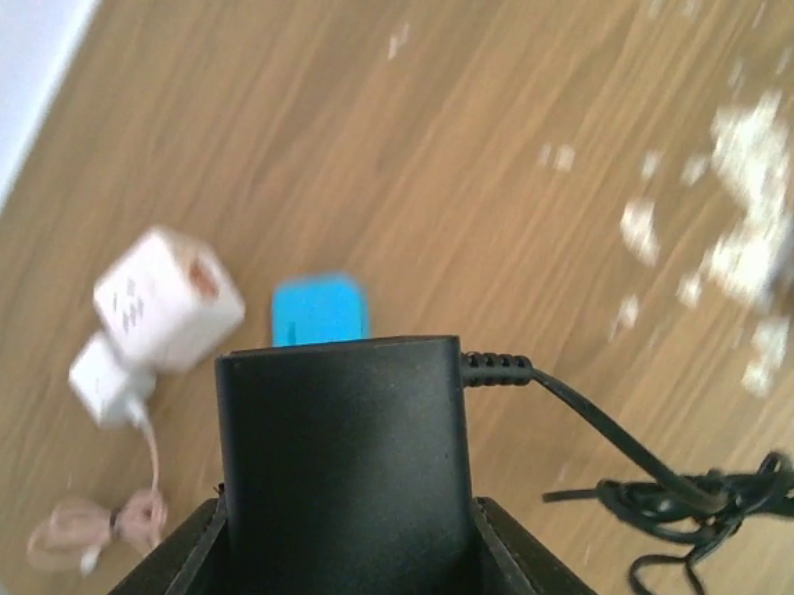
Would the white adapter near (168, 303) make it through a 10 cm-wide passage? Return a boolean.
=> true
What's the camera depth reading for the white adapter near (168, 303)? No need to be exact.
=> about 29 cm
